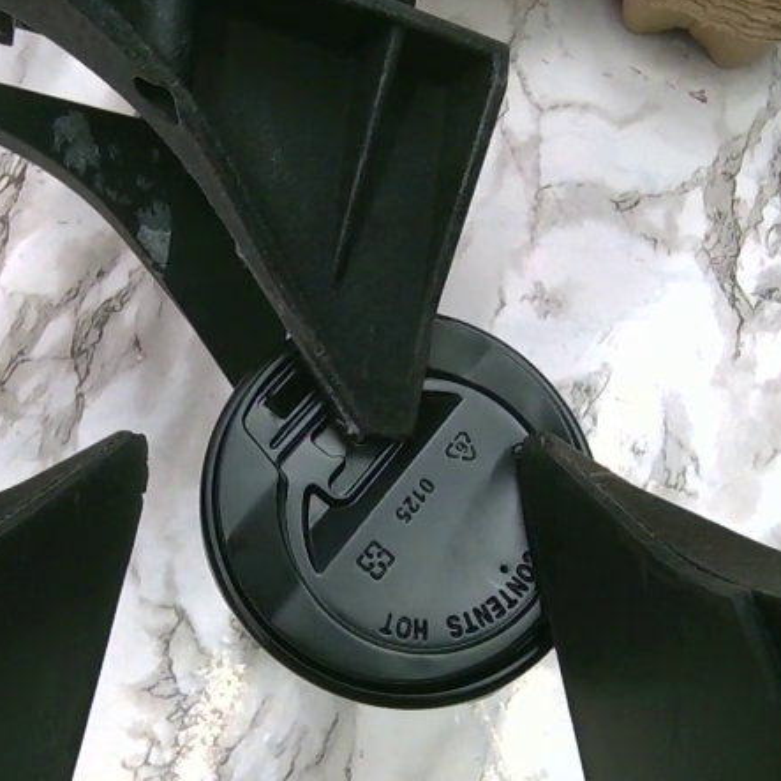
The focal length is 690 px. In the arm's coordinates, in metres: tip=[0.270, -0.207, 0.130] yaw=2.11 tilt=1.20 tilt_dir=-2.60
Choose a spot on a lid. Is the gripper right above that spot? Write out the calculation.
Lid: pixel (369, 559)
Where the gripper would land: (332, 456)
Offset right in the picture ≈ 0.008 m
Offset up in the picture ≈ -0.022 m
Picture right, in the arm's axes = (cos(yaw), sin(yaw)) = (cos(2.11), sin(2.11)) = (-0.513, 0.858)
Picture up, in the arm's axes = (-sin(yaw), cos(yaw)) = (-0.858, -0.513)
Move = offset right * picture right + offset up * picture up = 0.008 * (-0.513, 0.858) + (-0.022) * (-0.858, -0.513) = (0.015, 0.018) m
Target = tip + move = (0.270, -0.207) + (0.015, 0.018) = (0.285, -0.189) m
Length of the move = sqrt(0.015^2 + 0.018^2) = 0.023 m
Lined up (within 0.02 m)? 0.023 >= 0.02, so no
